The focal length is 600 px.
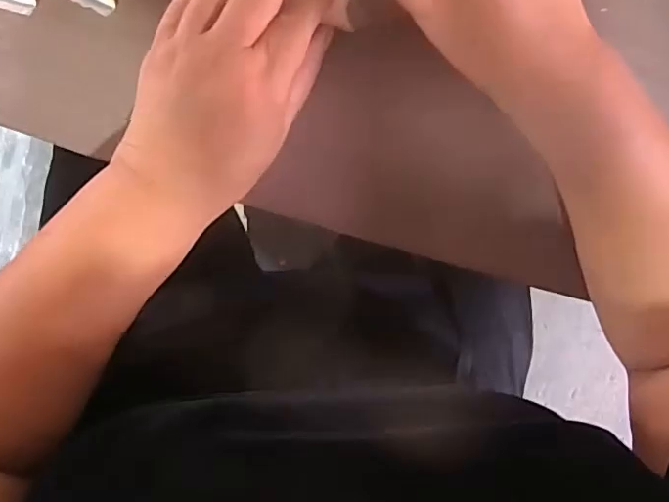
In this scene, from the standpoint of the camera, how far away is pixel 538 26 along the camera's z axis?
0.232 meters

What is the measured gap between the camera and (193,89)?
0.864ft

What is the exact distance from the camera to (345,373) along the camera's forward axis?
13.11 inches

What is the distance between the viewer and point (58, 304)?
264 mm

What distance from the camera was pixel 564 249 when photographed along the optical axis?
13.12 inches

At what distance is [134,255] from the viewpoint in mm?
280

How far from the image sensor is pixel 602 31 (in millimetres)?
314
